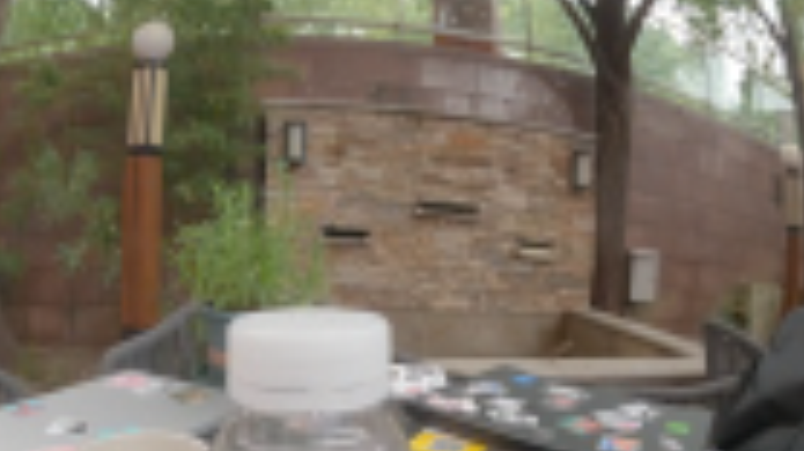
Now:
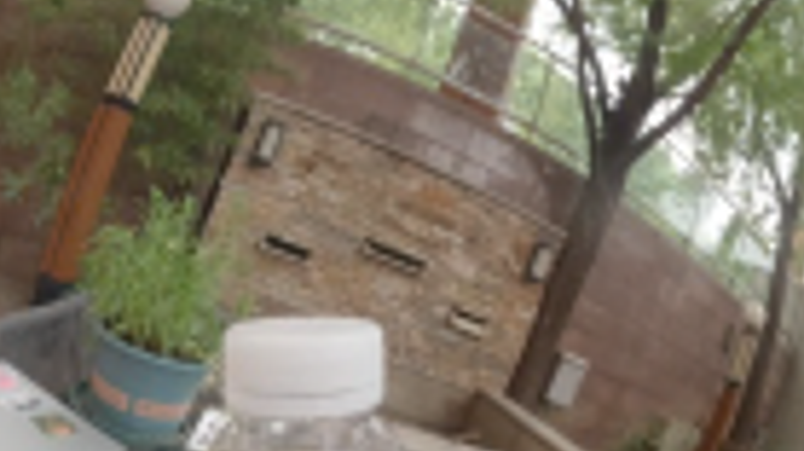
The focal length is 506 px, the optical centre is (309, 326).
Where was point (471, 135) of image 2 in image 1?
[478, 74]
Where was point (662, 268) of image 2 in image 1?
[695, 140]
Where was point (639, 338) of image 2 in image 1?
[697, 215]
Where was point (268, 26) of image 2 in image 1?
[254, 36]
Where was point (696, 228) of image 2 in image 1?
[714, 91]
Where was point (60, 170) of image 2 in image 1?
[112, 228]
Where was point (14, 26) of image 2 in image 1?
[18, 116]
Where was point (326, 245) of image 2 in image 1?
[380, 219]
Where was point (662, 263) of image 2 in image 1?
[693, 135]
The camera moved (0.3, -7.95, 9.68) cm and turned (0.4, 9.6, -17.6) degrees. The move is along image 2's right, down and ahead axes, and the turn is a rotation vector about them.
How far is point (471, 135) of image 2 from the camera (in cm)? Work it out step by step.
Match in image 1: (478, 74)
Lens distortion: too large to triangulate
Depth by eye ≈ 324.9 cm
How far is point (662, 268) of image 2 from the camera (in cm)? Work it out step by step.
Match in image 1: (695, 140)
Lens distortion: too large to triangulate
Depth by eye ≈ 383.5 cm
